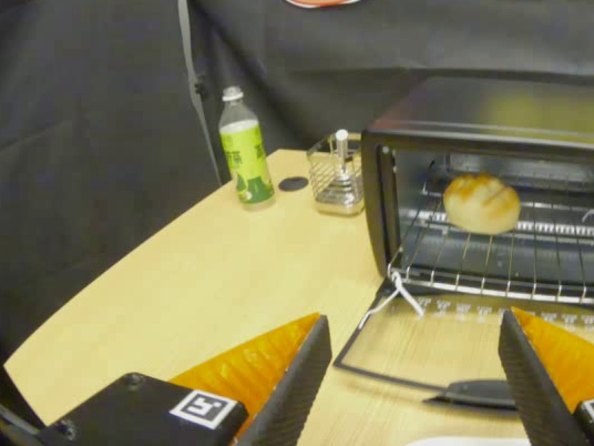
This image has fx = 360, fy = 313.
Query: Need the camera-distance difference: the point at (181, 0) minus the point at (330, 24). I need it in centimetres.
Result: 10.0 cm
Query: Need the camera-distance difference: the point at (355, 315) minus the point at (560, 159). I need it in centimetres.
Result: 15.5 cm
Query: Need the camera-distance difference: the point at (355, 130) minus the point at (572, 38). I need it in centimetres.
Result: 30.6 cm
Query: Could you estimate how far the point at (142, 11) is from the camera? I need it in centimetres.
Result: 65.0 cm
